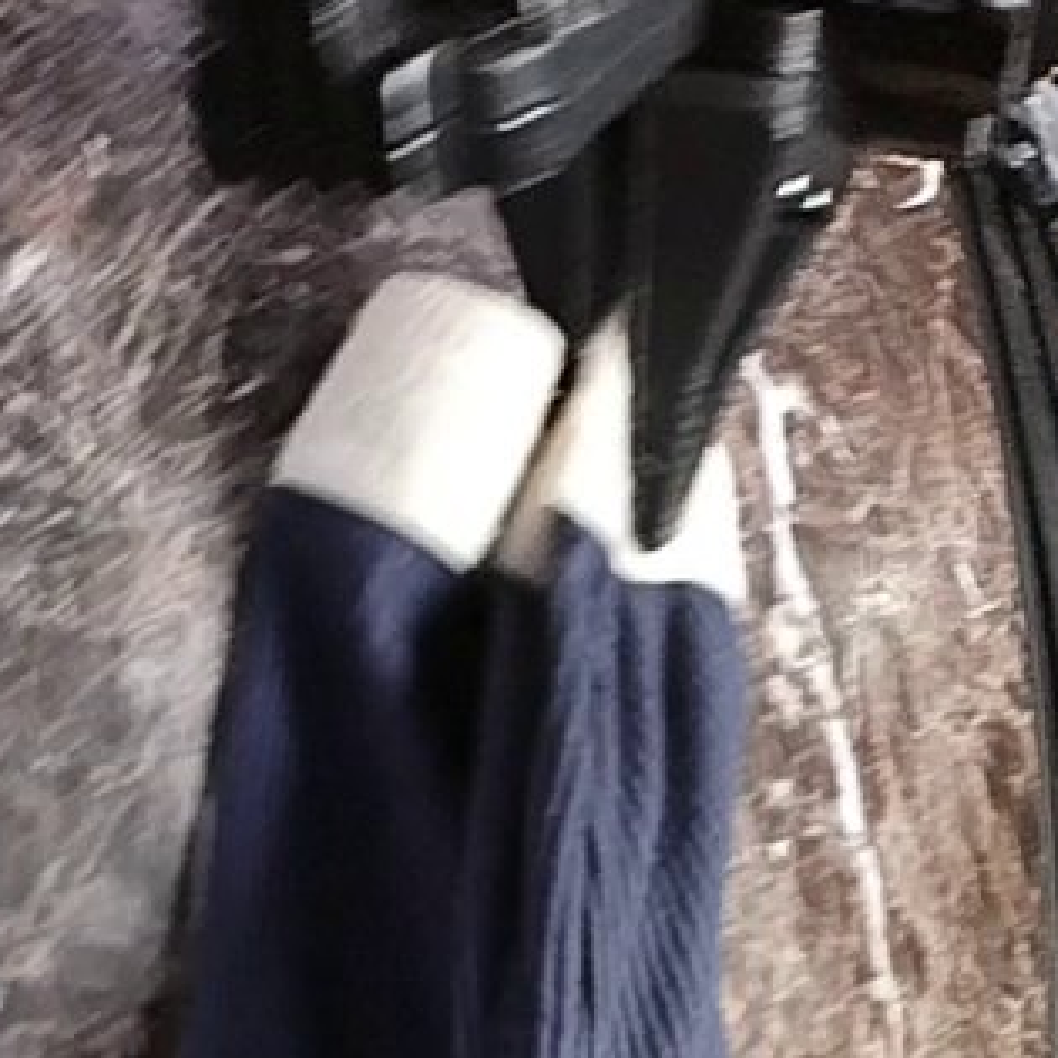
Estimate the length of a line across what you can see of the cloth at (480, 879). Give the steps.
True size ≈ 7.1 cm
Edges: (207, 867), (721, 890)
Size in the image = √((721 − 207)² + (890 − 867)²) = 515 px
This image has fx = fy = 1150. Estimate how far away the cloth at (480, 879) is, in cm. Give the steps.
Depth = focal length × true size ÷ size in the image = 1150 × 7.1 ÷ 515 = 15.9 cm
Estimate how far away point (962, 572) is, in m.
0.28
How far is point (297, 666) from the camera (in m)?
0.16
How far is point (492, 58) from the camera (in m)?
0.08
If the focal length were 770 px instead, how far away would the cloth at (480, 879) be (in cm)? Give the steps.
Depth = focal length × true size ÷ size in the image = 770 × 7.1 ÷ 515 = 10.6 cm
